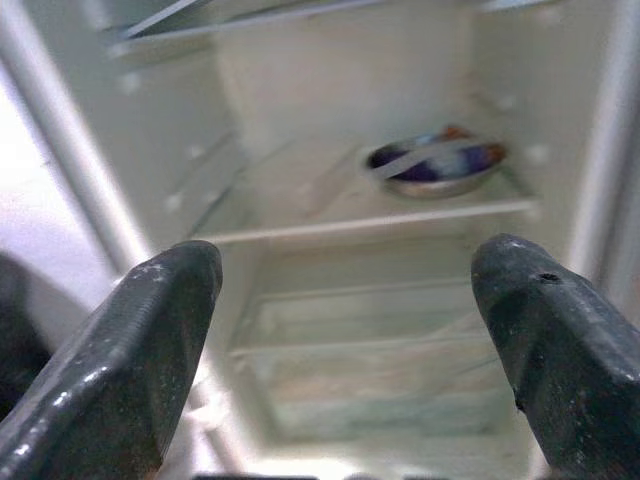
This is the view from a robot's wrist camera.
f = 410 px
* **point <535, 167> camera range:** 15.4 in
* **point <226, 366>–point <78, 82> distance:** 14.4 in
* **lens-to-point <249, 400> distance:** 23.2 in
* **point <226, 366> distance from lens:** 20.9 in
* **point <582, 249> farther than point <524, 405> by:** 10.2 in
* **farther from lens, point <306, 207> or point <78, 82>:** point <306, 207>
